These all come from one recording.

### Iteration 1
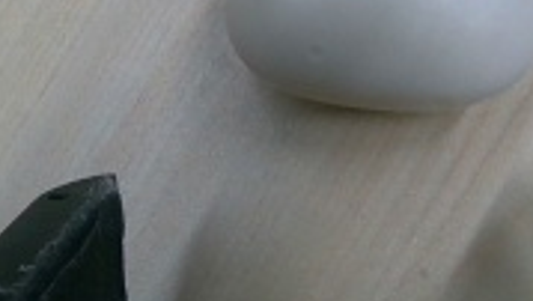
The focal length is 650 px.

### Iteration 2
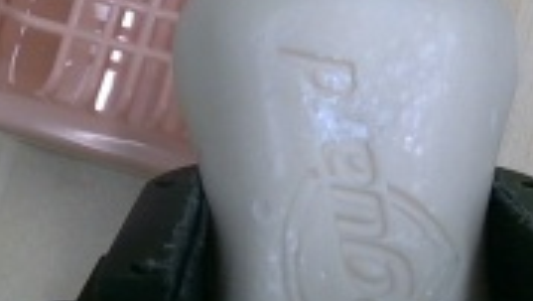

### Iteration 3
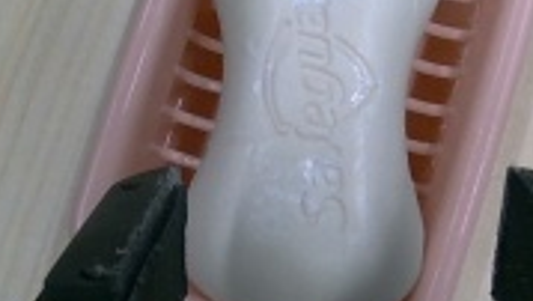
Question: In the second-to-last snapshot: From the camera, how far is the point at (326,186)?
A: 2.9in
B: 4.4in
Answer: A: 2.9in

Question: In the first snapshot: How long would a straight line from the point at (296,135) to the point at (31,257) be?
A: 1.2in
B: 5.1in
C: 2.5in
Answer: C: 2.5in

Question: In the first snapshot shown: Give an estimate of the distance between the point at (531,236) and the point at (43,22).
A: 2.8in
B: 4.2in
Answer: B: 4.2in

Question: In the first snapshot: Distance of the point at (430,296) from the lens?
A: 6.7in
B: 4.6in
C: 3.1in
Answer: B: 4.6in

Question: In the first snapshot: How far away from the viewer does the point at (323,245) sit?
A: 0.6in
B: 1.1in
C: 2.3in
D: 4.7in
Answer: D: 4.7in

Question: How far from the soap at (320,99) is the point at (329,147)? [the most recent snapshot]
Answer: 0.4in

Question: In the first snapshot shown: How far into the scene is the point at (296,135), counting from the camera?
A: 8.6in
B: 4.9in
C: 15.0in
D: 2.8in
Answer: B: 4.9in

